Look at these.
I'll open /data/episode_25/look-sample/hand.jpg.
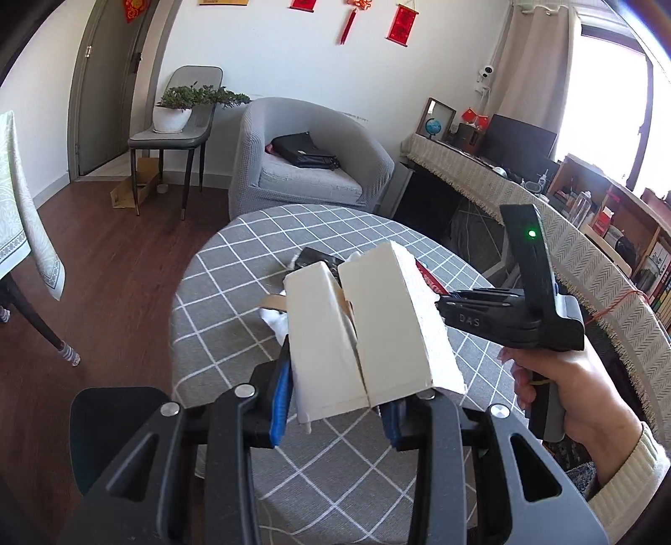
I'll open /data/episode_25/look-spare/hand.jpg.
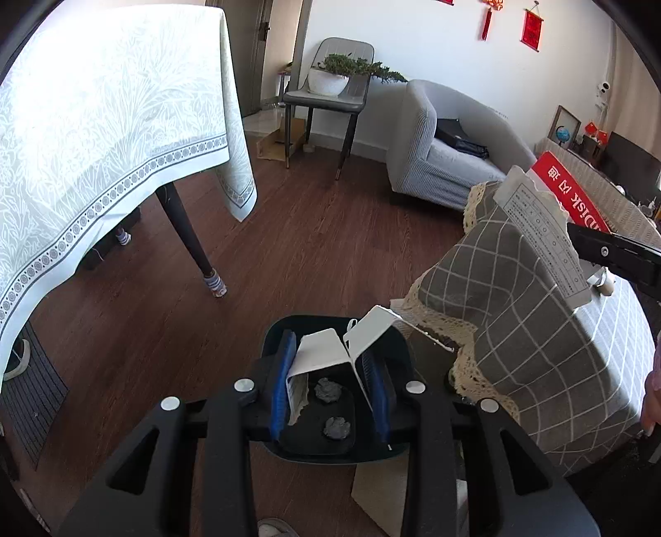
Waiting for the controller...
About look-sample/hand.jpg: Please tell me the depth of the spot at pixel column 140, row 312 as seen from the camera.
69.4 centimeters.
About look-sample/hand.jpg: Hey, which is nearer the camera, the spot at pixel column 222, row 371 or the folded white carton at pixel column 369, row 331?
The folded white carton at pixel column 369, row 331.
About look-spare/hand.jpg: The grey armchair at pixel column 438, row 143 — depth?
98.7 centimeters.
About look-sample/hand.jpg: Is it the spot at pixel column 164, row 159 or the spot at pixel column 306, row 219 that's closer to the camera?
The spot at pixel column 306, row 219.
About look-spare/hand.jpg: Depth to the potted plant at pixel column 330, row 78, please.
101.8 centimeters.
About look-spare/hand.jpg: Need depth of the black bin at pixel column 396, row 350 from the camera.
39.4 centimeters.
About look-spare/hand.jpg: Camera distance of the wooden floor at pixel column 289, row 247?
89.6 centimeters.
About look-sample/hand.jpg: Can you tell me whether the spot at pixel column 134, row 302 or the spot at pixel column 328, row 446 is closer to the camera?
The spot at pixel column 328, row 446.
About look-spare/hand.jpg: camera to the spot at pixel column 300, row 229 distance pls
97.4 centimeters.
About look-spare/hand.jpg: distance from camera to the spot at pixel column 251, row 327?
66.2 centimeters.
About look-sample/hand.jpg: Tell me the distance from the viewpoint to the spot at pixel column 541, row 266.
13.1 centimeters.
